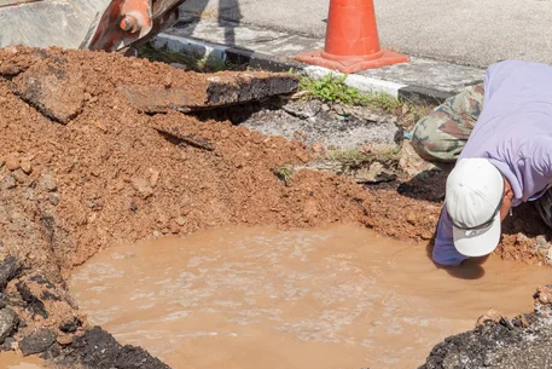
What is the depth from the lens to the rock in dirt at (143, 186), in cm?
501.0
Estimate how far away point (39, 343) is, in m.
3.717
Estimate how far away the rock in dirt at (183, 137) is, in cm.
516.4
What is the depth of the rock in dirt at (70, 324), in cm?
380.3
